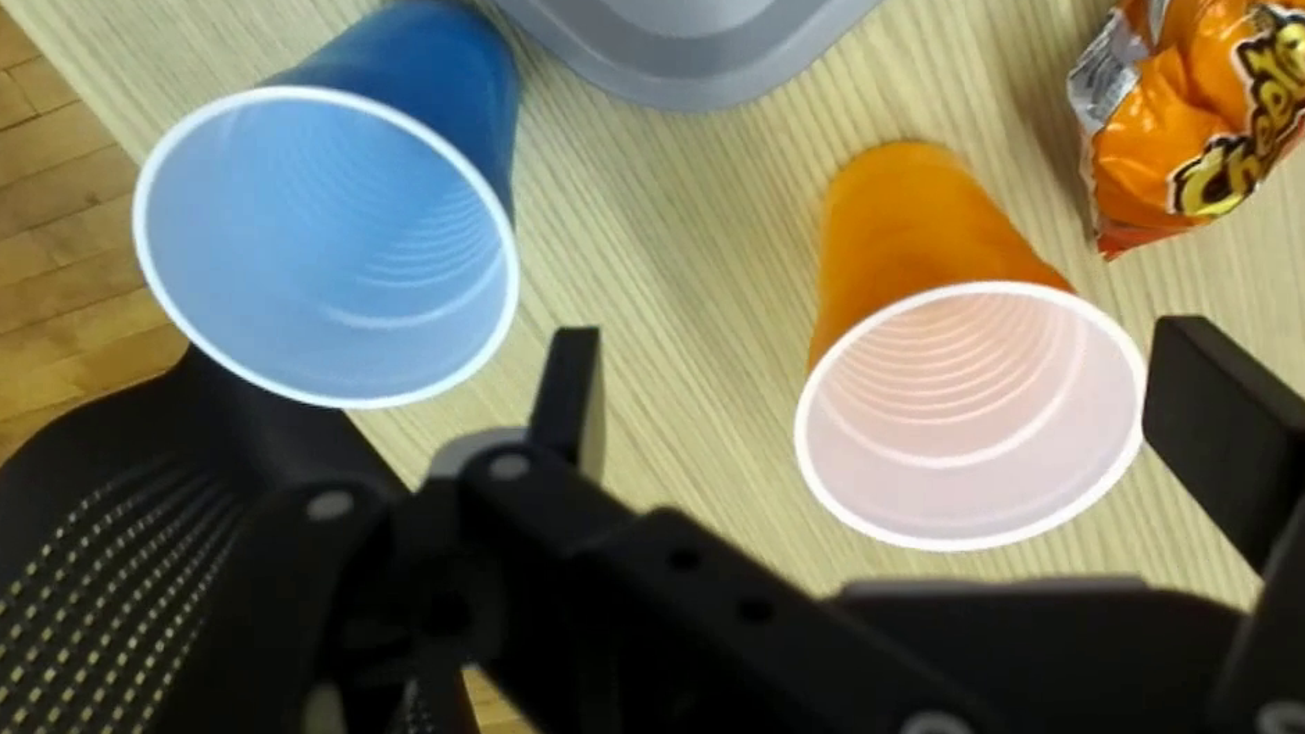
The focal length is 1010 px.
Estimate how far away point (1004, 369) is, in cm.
32.5
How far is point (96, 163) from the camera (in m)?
1.175
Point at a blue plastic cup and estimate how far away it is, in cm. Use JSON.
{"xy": [321, 199], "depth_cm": 30.2}
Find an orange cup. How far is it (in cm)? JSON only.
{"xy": [969, 434], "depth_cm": 31.8}
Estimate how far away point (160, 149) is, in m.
0.229
